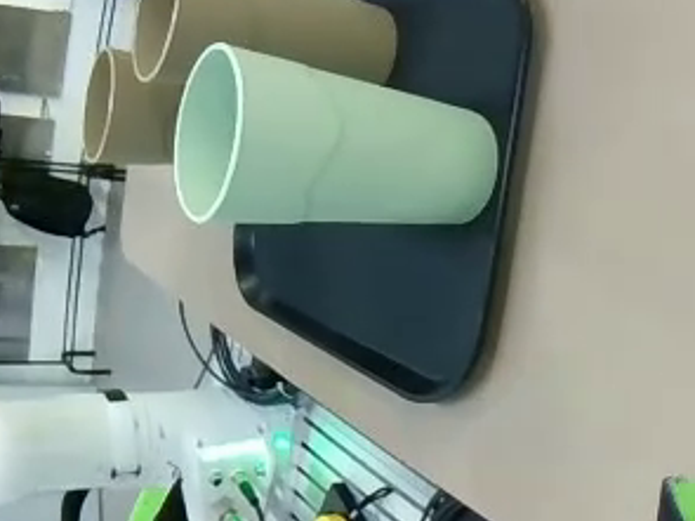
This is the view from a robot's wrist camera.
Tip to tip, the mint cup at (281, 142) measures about 7 inches.
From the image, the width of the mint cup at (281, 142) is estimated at 3 inches.
